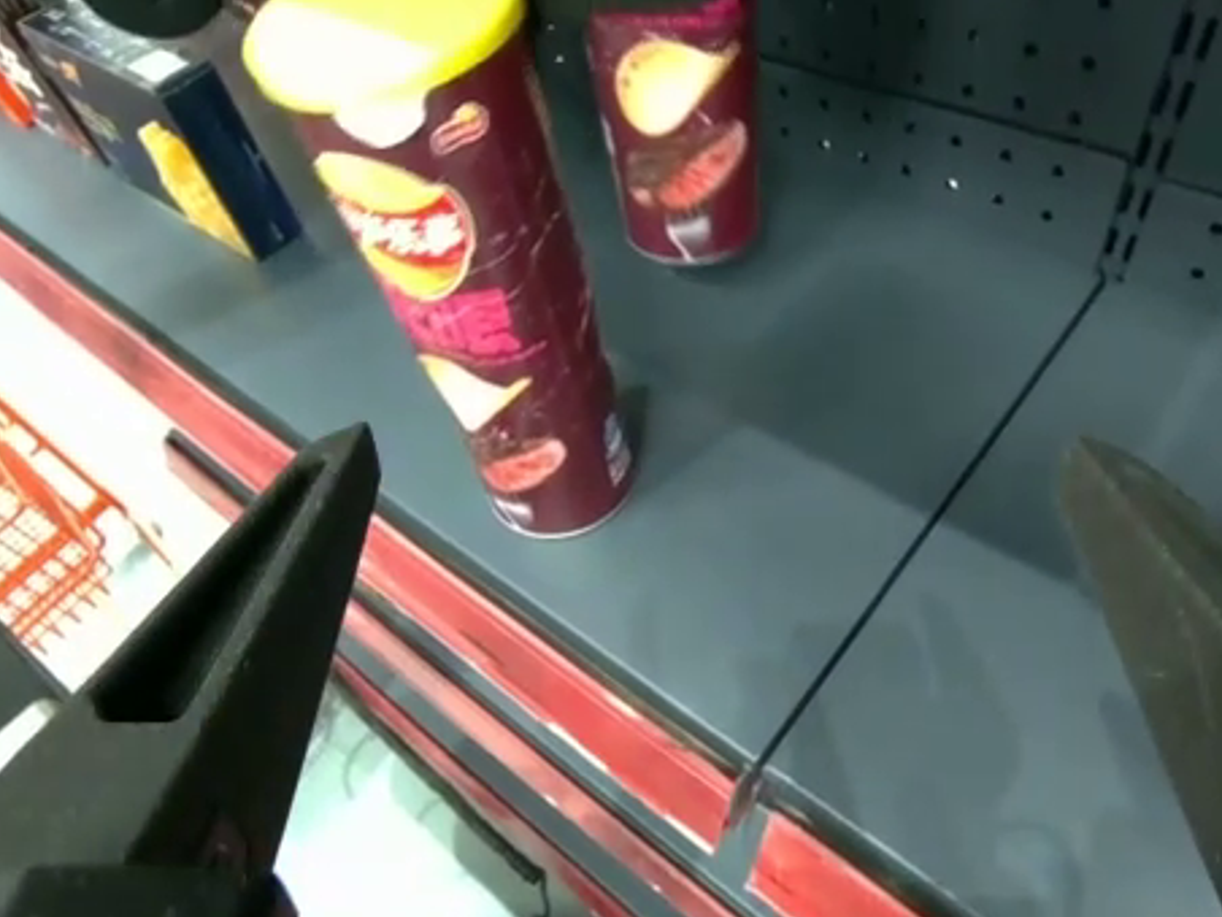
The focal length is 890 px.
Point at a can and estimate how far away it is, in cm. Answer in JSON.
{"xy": [674, 60], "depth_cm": 35.3}
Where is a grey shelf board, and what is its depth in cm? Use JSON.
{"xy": [969, 766], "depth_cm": 30.1}
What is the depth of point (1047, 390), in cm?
39.1
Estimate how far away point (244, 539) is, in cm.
9.6
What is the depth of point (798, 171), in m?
0.49
